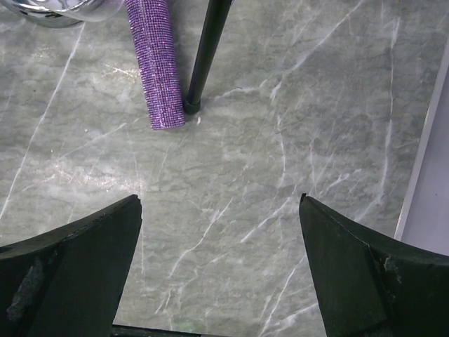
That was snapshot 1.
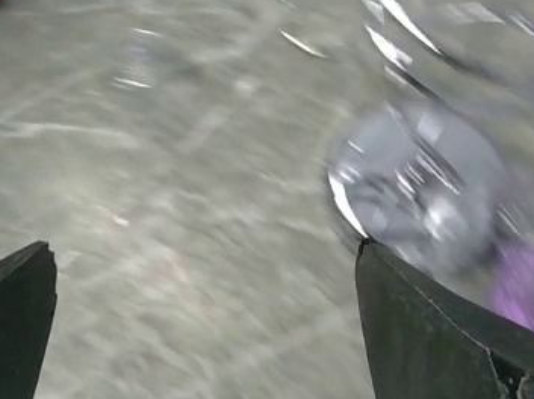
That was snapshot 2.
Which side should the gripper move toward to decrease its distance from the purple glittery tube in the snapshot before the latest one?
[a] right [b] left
b
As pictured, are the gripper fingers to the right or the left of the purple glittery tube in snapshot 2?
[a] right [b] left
b
